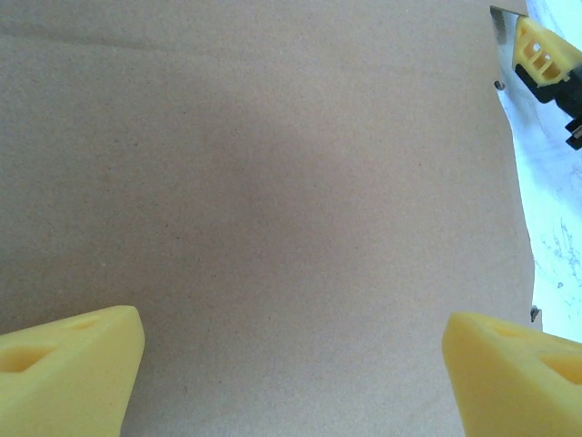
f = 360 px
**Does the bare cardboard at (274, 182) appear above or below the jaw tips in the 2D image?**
Above.

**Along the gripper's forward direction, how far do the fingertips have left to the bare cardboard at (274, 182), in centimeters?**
5.0

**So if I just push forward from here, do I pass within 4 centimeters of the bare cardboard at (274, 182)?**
Yep.

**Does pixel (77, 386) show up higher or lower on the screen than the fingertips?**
Lower.

